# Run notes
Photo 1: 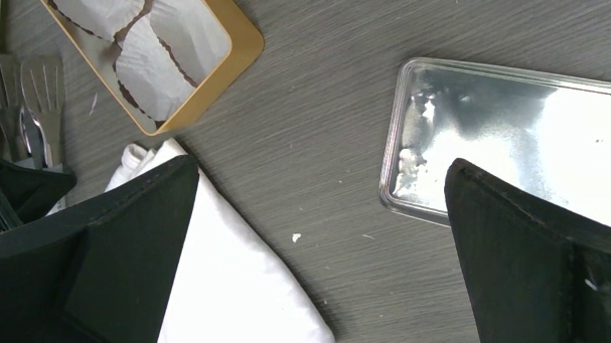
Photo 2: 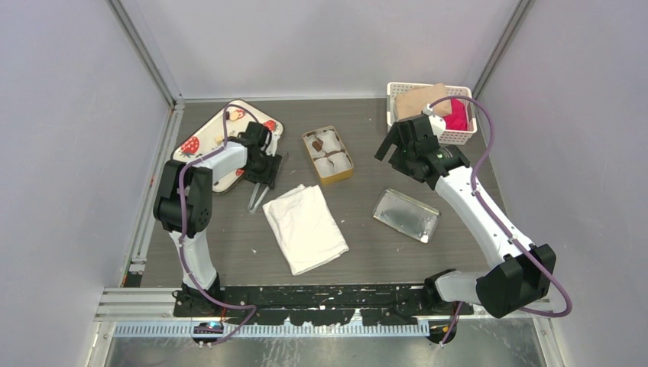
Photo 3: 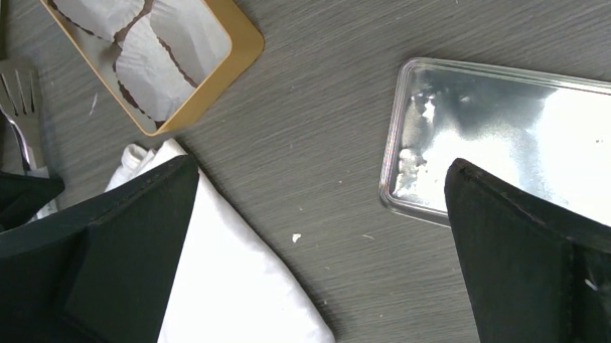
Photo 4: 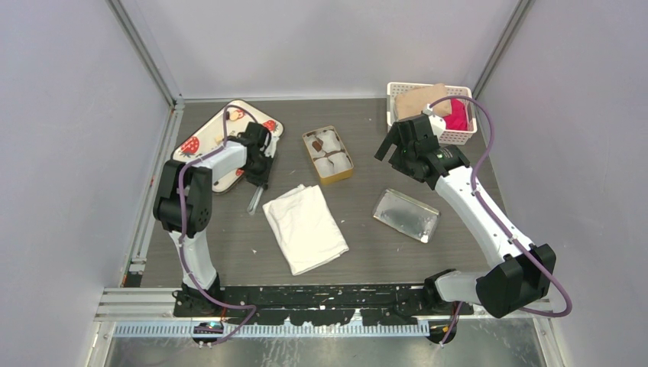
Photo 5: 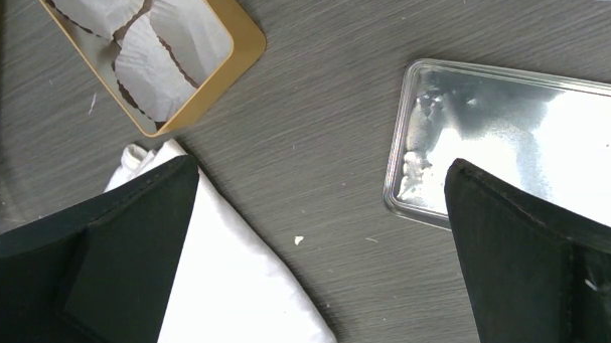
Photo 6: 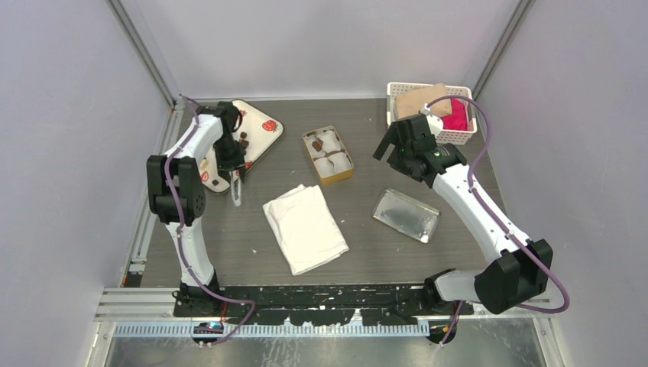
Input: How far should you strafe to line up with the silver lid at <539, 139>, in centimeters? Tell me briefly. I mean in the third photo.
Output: Estimate: 15.3 centimetres right.
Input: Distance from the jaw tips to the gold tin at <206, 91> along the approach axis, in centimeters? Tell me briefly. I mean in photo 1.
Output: Estimated 15.5 centimetres.
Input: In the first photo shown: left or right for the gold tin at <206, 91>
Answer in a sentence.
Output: The answer is left.
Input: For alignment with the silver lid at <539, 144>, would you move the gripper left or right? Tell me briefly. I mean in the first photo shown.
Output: From what I can see, right.
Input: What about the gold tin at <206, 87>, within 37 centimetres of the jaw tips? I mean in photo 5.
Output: yes
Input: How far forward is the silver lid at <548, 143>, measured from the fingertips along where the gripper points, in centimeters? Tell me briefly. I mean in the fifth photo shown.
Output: 9.4 centimetres along the approach axis.
